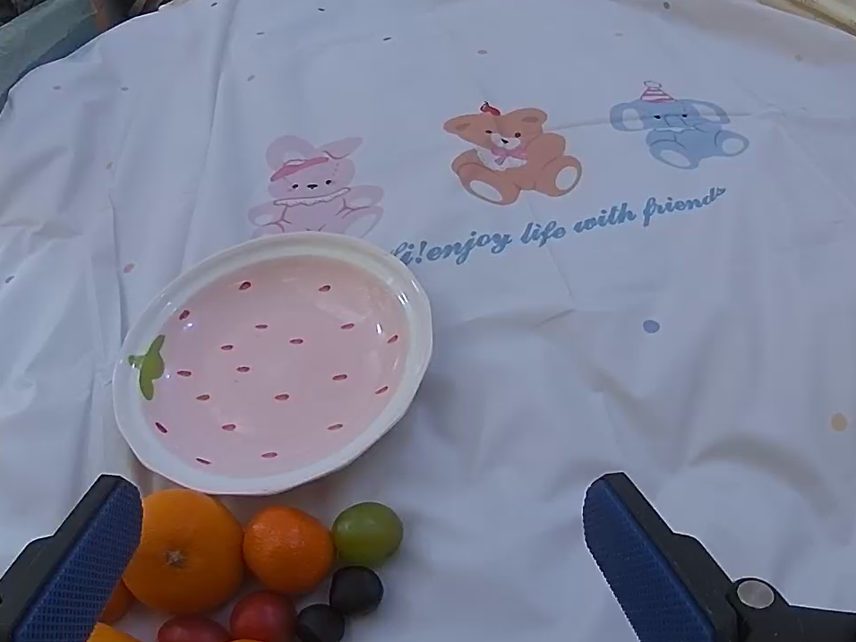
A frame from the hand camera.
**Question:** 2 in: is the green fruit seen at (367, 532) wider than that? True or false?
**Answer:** False

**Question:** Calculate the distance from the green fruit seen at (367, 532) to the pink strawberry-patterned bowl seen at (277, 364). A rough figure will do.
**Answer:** Straight line: 5 in.

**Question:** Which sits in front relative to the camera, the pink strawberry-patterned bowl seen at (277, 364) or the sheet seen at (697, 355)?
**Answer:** the sheet

